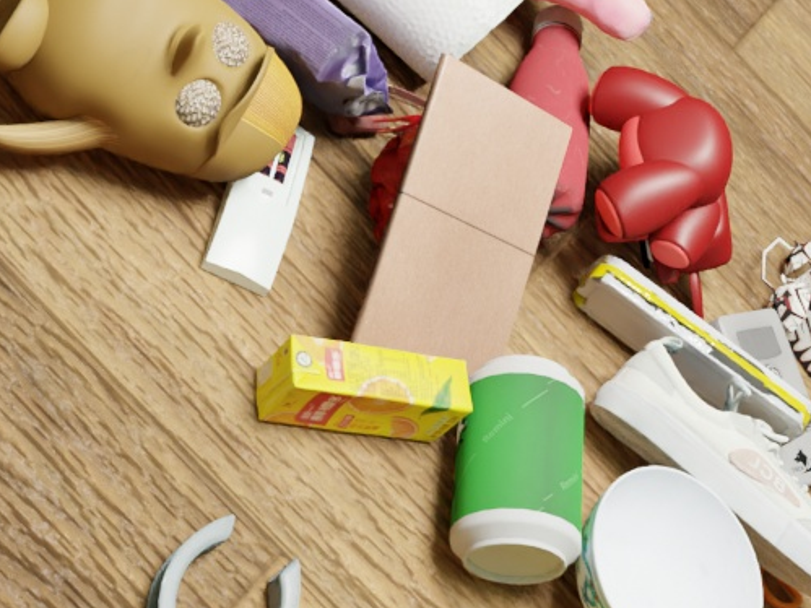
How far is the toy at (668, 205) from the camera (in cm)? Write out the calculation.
Edge pixels: (609, 68), (698, 314)
Actual size parallel to the image plane ≈ 21.1 cm
Size in pixels = √((698 - 609)² + (314 - 68)²) = 262 px
Focal length ≈ 1490 px
Distance from the camera = focal length × actual size / size in pixels = 1490 × 21.1 / 262 = 120.0 cm
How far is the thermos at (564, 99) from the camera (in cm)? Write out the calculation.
Edge pixels: (541, 8), (569, 229)
Actual size parallel to the image plane ≈ 18.3 cm
Size in pixels = √((569 - 541)² + (229 - 8)²) = 223 px
Distance from the camera = focal length × actual size / size in pixels = 1490 × 18.3 / 223 = 122.3 cm
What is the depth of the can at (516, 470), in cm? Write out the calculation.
Edge pixels: (530, 355), (510, 584)
Actual size parallel to the image plane ≈ 15.7 cm
Size in pixels = √((530 - 510)² + (584 - 355)²) = 230 px
Distance from the camera = focal length × actual size / size in pixels = 1490 × 15.7 / 230 = 101.7 cm
